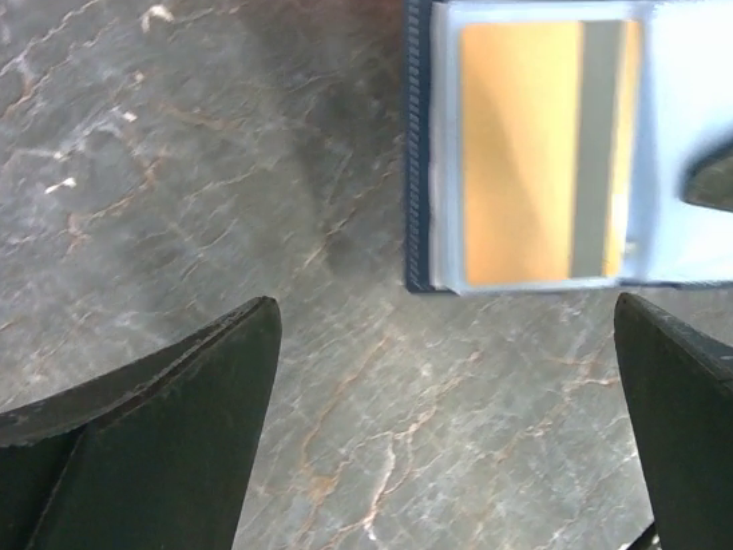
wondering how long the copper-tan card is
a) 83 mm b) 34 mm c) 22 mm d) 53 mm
a
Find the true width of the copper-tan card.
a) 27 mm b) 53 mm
b
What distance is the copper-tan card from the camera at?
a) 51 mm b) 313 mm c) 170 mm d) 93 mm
c
